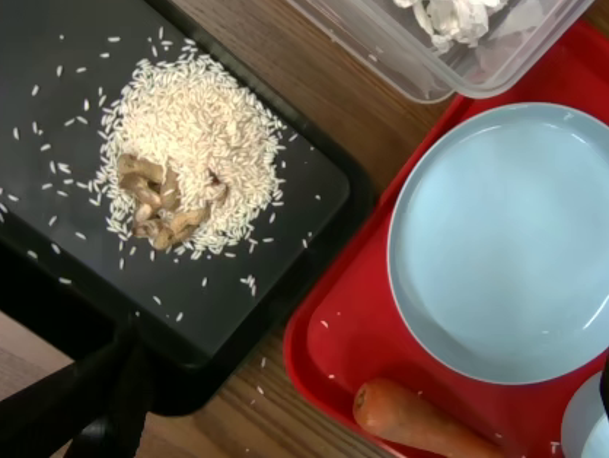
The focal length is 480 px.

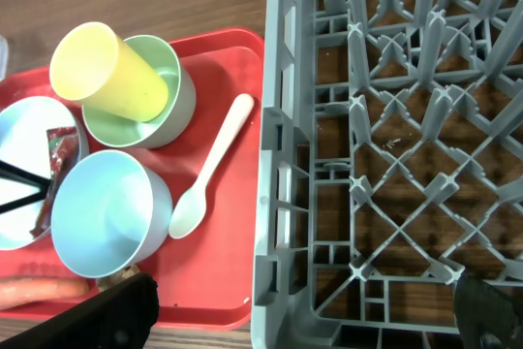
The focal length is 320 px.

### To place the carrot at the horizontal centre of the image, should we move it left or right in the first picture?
Left

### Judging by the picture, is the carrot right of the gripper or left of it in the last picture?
Left

